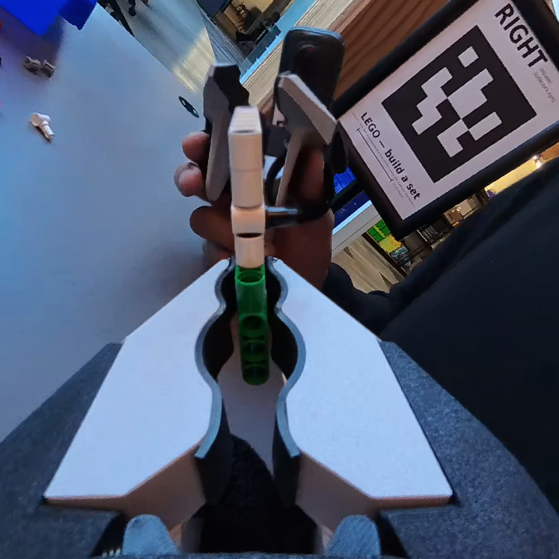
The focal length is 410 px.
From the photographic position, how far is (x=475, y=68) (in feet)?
2.01

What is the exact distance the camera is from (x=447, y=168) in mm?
644

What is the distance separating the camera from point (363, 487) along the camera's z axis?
0.06 meters

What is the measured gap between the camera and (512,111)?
0.61m

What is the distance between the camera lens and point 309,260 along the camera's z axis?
0.31 meters

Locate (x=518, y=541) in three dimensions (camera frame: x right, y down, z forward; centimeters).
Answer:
(3.4, 3.8, 5.8)

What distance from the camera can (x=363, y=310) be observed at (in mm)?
423

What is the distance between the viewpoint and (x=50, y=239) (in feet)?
0.65

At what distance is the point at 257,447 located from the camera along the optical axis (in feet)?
0.73

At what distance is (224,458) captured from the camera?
0.257ft
